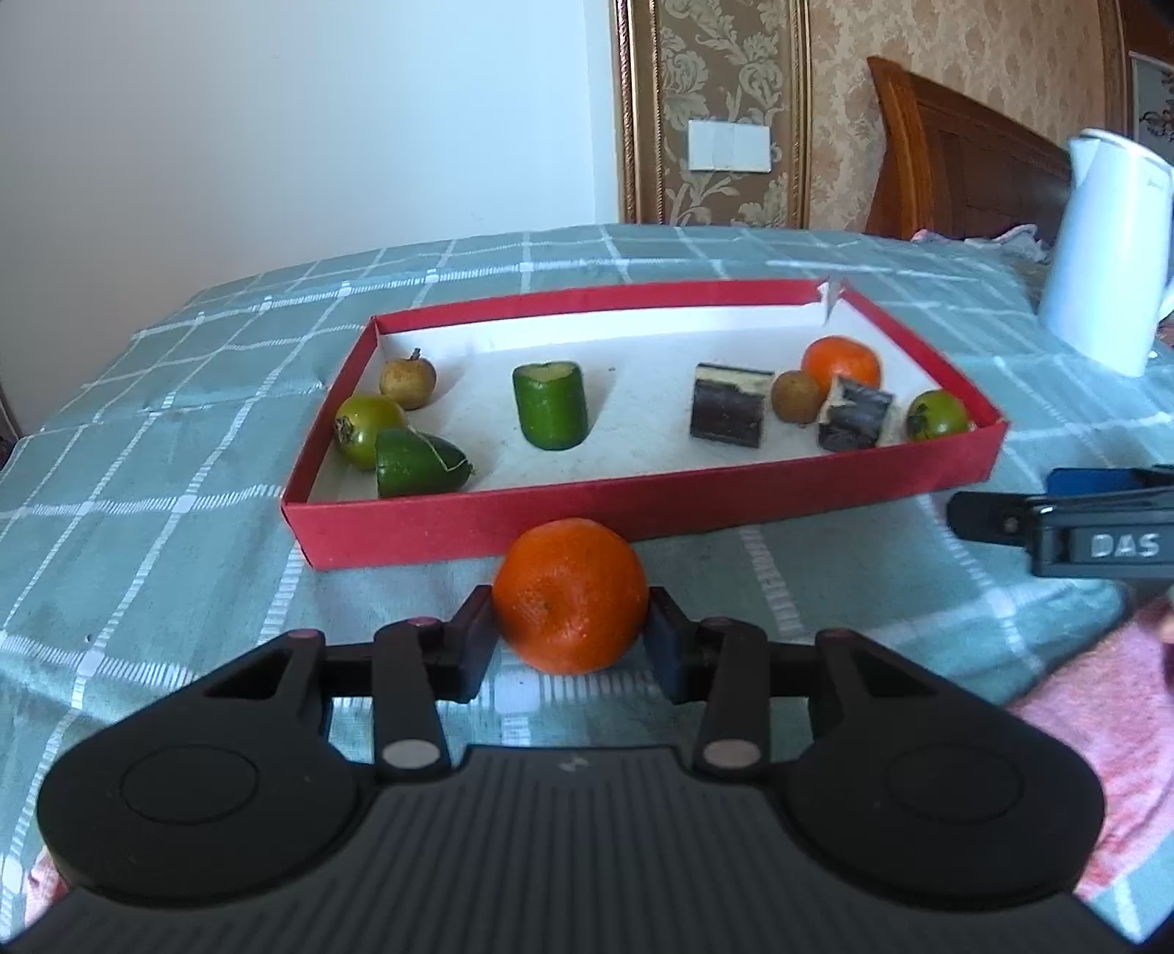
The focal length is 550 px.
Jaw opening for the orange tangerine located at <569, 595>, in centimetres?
Approximately 3.9 cm.
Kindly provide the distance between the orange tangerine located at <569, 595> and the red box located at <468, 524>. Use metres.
roughly 0.063 m
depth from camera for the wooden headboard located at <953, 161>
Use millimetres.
Its depth is about 893 mm.
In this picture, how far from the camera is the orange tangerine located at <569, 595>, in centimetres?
Around 12.9 cm.
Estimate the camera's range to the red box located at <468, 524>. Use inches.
7.1 in or so.
